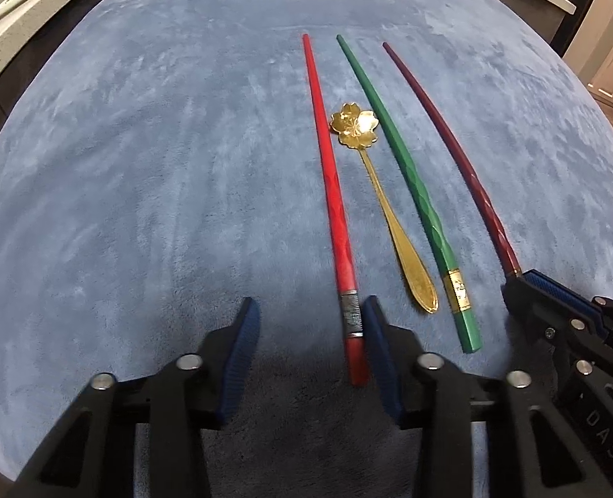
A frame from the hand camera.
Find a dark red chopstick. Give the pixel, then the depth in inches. [456, 149], 6 inches
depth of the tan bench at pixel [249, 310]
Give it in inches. No tan bench in view, so I can't say.
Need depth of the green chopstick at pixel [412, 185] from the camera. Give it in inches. ~6 inches
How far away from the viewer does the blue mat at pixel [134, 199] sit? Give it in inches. ~6 inches
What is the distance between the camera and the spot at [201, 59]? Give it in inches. ~7 inches
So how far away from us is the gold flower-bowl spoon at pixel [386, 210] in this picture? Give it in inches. ~6 inches
